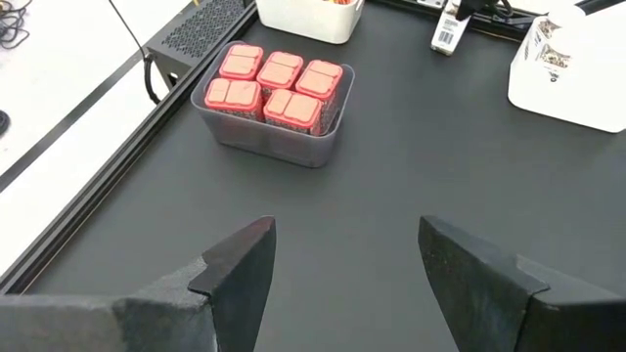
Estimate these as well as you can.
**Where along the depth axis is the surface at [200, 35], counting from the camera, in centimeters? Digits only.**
103.3

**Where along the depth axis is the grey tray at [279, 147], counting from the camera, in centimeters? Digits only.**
42.6

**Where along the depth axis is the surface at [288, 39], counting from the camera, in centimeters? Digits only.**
59.7

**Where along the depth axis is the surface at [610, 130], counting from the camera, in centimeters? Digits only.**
49.1

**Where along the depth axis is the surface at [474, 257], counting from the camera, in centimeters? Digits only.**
7.3

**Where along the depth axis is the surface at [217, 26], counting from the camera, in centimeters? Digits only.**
105.5

